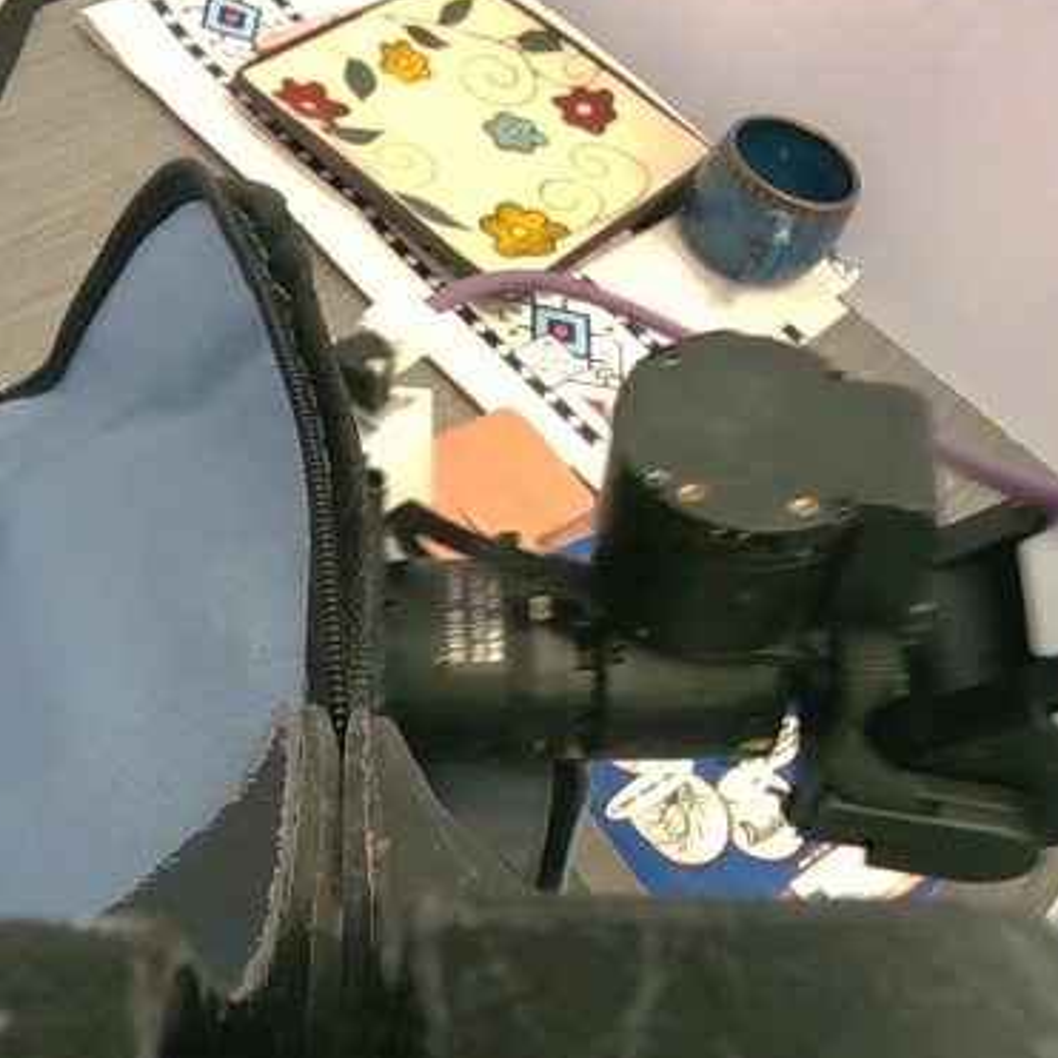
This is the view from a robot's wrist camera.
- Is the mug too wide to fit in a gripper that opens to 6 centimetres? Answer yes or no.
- Yes.
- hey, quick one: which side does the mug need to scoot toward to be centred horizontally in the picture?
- Left.
